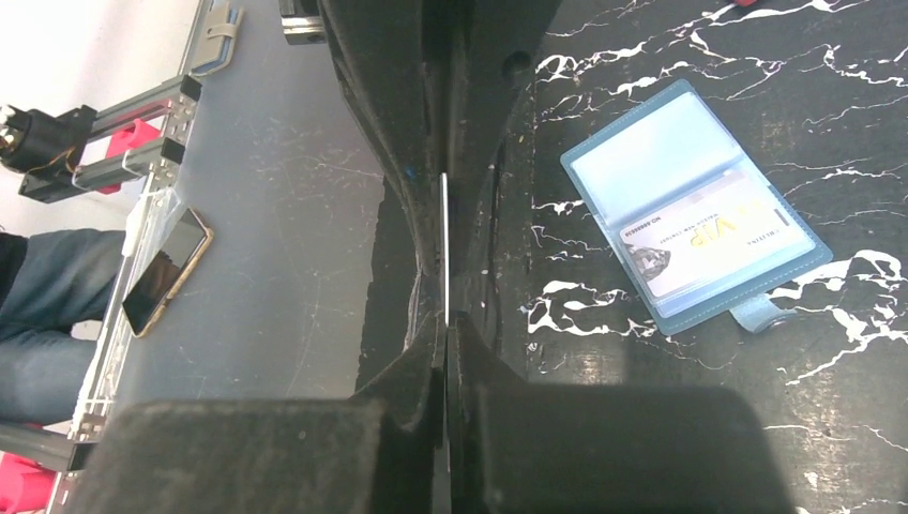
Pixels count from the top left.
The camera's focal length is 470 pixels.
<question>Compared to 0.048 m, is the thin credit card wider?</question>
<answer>Yes.</answer>
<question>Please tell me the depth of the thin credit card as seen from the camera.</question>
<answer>Approximately 0.295 m.</answer>
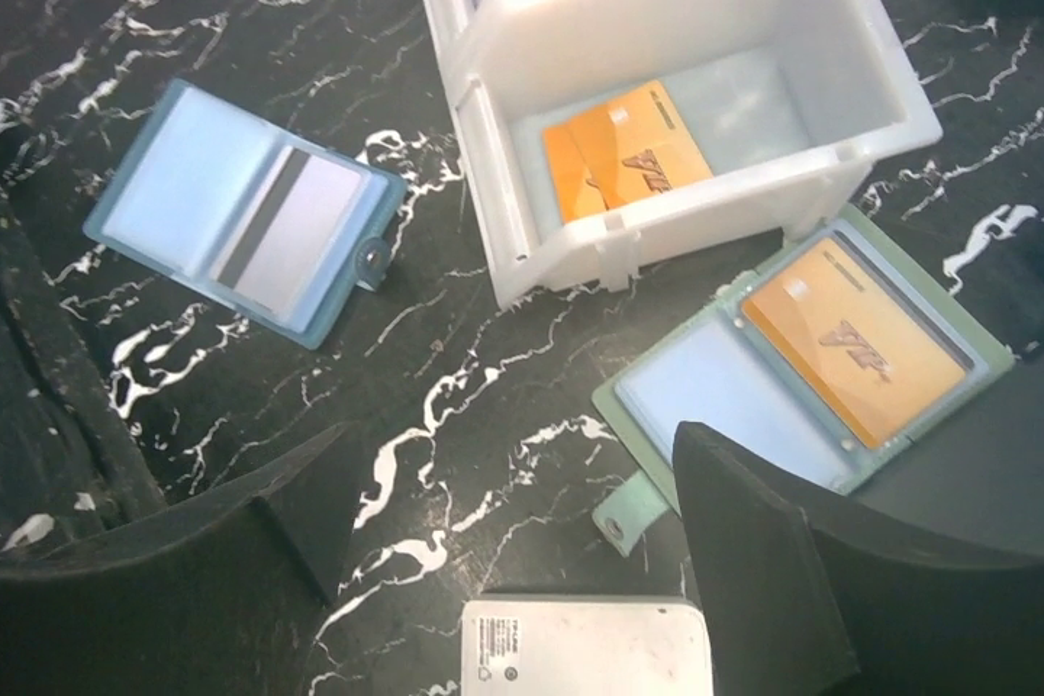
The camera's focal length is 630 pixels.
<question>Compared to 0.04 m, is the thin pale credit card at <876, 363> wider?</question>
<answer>Yes.</answer>
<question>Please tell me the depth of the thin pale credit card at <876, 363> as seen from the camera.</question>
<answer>Approximately 0.279 m.</answer>
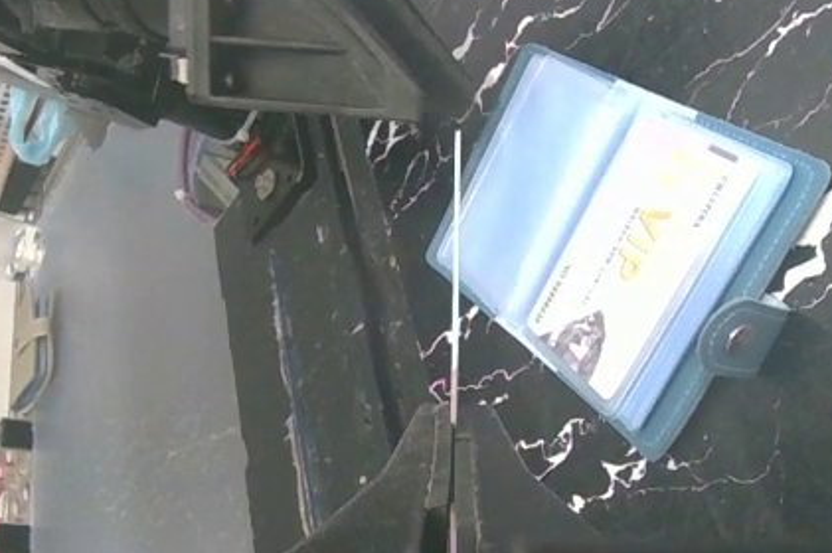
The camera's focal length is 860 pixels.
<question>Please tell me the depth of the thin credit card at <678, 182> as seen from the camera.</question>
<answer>Approximately 0.279 m.</answer>
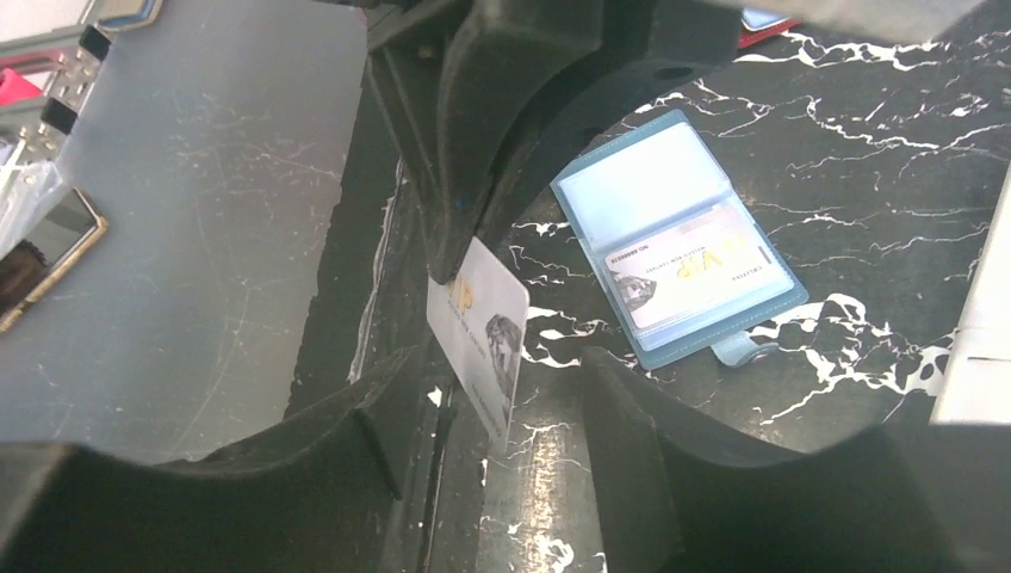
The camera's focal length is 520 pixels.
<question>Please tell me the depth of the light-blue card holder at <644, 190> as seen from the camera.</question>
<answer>Approximately 0.345 m.</answer>
